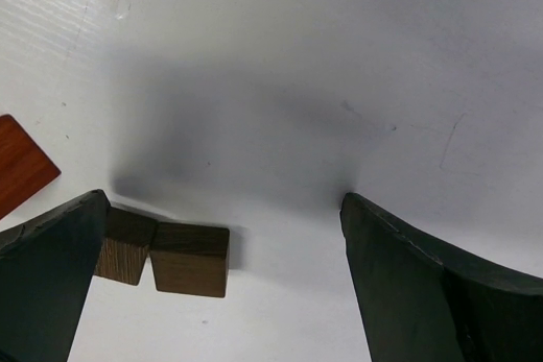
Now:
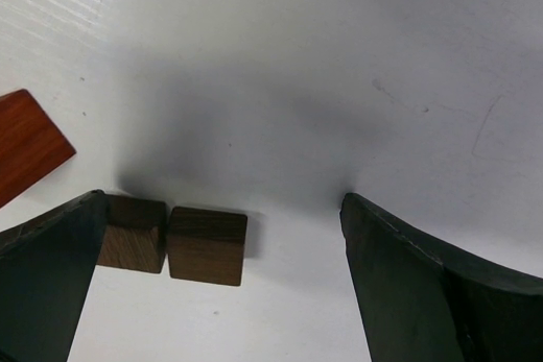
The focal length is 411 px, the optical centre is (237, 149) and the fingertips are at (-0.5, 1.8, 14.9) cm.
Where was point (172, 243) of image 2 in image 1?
[156, 258]
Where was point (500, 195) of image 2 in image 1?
[488, 195]
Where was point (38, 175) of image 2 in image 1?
[23, 196]
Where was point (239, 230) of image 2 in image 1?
[220, 244]
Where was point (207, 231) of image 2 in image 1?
[191, 245]
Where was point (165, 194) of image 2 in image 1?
[154, 207]
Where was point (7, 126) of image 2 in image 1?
out of view
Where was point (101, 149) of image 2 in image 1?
[85, 169]
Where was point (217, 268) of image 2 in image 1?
[201, 281]
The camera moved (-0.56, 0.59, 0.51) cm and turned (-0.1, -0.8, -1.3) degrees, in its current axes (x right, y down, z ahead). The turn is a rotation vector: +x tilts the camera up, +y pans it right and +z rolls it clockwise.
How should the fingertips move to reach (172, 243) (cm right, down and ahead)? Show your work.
In image 1: (156, 258)
Lens distortion: small
With the camera's turn undone = (156, 258) rotated by (0.1, 0.8, 1.3) degrees = (160, 255)
Shift in x = 160 - 172 = -12 px
Pixels from centre = 160 - 237 = -77 px
Depth = (focal length × move right - pixels from centre × move ahead) / shift = (411 × (-0.56) - (-77) × 0.51) / (-12) = (-230.16 - (-39.27)) / (-12) = -190.89 / (-12) = 15.9 cm
Right of the camera = (x - centre x) × depth / focal length = (172 - 237) × 15.9 / 411 = -2.5 cm
Down from the camera = (y - centre y) × depth / focal length = (243 - 149) × 15.9 / 411 = 3.6 cm
Offset = (right, down, depth) - fingertips = (-2.5, 3.6, 15.9) - (-0.5, 1.8, 14.9) = (-2.0, 1.8, 1.0) cm
Is that point where the fingertips would close? no
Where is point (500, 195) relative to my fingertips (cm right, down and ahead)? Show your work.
In image 1: (488, 195)
Lens distortion: small
With the camera's turn undone = (488, 195) rotated by (0.1, 0.8, 1.3) degrees = (495, 200)
Shift in x = 495 - 500 = -5 px, too small to triangulate
Estimated depth ≈ 13.9 cm
Right of the camera = (x - centre x) × depth / focal length = (500 - 237) × 13.9 / 411 = 8.9 cm
Down from the camera = (y - centre y) × depth / focal length = (195 - 149) × 13.9 / 411 = 1.6 cm
Offset = (right, down, depth) - fingertips = (8.9, 1.6, 13.9) - (-0.5, 1.8, 14.9) = (9.4, -0.2, -1.0) cm
Is that point where the fingertips would close? no
